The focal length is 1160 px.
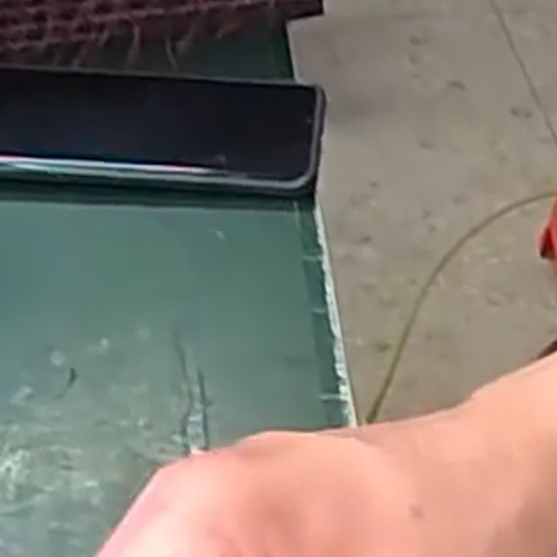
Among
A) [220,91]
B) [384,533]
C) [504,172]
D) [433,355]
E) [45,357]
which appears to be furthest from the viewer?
[504,172]

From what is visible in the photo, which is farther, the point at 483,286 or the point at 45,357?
the point at 483,286

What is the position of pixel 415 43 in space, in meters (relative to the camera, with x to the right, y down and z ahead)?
(0.221, -0.378, 1.848)

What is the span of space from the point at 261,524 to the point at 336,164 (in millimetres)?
1355

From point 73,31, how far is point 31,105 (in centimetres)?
5.7

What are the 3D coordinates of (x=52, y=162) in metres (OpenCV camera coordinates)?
(-0.093, -0.048, 0.484)

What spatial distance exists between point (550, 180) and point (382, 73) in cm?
31.1

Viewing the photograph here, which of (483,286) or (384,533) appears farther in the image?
(483,286)

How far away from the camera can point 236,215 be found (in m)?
0.478

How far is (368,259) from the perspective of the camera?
4.724 feet

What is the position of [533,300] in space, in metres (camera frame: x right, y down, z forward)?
(0.316, 0.028, 1.422)

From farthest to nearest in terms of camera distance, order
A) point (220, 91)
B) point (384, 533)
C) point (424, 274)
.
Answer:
point (424, 274)
point (220, 91)
point (384, 533)

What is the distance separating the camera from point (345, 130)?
1.637 meters

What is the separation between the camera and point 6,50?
1.831 feet

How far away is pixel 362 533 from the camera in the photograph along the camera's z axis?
0.218 metres

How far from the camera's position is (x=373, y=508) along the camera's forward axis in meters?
0.221

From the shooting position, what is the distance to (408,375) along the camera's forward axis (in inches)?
51.54

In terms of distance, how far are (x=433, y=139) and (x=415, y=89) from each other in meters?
0.112

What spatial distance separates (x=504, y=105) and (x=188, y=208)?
1319 millimetres

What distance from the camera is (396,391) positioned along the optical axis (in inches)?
51.23

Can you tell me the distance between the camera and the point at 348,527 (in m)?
0.218

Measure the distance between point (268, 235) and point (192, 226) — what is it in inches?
1.24

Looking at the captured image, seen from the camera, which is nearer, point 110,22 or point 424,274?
point 110,22
